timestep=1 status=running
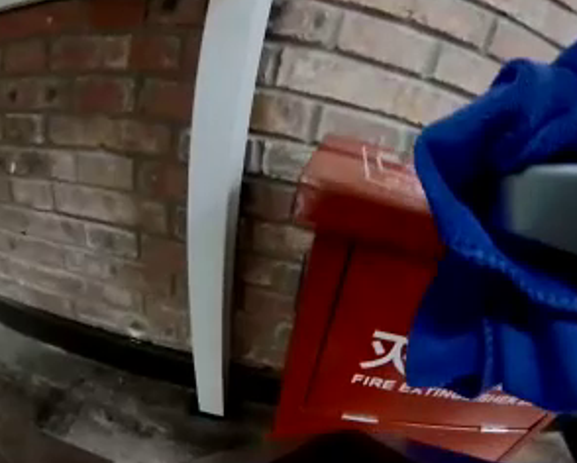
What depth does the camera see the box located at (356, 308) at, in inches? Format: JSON {"value_in": 7.9}
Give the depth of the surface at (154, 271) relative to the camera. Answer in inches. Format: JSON {"value_in": 19.6}
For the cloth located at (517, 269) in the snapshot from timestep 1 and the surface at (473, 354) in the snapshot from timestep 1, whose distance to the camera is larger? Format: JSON {"value": "surface at (473, 354) in the snapshot from timestep 1"}
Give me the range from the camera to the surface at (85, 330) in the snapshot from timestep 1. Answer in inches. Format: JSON {"value_in": 22.3}
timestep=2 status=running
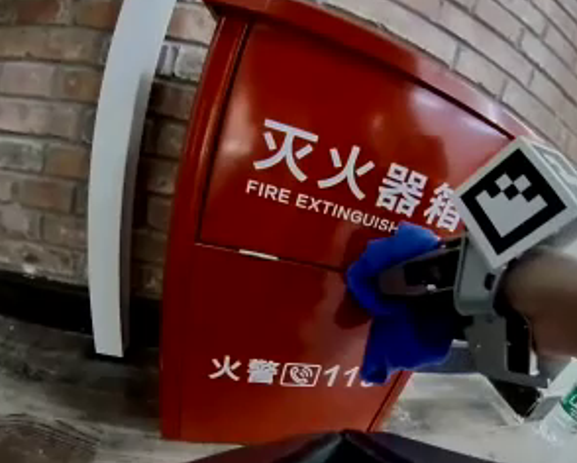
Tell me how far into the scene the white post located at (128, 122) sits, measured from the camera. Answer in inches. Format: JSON {"value_in": 14.7}
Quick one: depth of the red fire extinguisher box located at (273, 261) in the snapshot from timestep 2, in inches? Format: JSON {"value_in": 11.4}
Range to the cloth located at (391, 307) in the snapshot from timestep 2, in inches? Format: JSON {"value_in": 10.2}
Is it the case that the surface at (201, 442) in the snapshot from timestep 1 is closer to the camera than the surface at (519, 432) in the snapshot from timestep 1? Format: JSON {"value": false}
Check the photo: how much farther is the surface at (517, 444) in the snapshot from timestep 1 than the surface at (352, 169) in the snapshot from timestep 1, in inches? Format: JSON {"value_in": 1.6}
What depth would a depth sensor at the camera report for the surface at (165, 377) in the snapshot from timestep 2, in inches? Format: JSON {"value_in": 12.3}
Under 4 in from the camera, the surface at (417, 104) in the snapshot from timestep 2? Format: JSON {"value": false}
